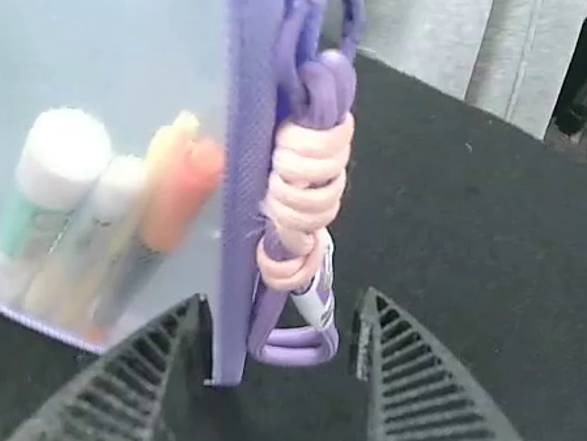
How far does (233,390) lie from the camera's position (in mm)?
252

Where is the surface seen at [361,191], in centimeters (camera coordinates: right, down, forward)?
(3.7, -1.6, 32.9)

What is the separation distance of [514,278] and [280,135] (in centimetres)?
23.5

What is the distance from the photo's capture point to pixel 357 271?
29.7cm

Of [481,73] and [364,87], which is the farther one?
[481,73]

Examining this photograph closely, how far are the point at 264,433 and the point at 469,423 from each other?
0.17 m

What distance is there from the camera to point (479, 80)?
0.58 metres

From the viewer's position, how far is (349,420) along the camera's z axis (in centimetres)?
25.1

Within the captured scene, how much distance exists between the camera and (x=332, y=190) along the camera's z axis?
11.4cm

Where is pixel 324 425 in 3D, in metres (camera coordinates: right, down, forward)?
(0.013, 0.086, 0.249)

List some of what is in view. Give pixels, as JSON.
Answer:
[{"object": "zip cord", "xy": [305, 217]}]

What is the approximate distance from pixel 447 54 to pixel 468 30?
26 millimetres

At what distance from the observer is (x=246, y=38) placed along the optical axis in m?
0.10

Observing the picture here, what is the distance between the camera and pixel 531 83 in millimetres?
582

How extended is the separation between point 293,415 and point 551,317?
0.454 ft

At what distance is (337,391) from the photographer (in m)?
0.26

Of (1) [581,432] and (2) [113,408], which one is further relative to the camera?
(1) [581,432]

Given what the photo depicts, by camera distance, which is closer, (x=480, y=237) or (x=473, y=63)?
(x=480, y=237)
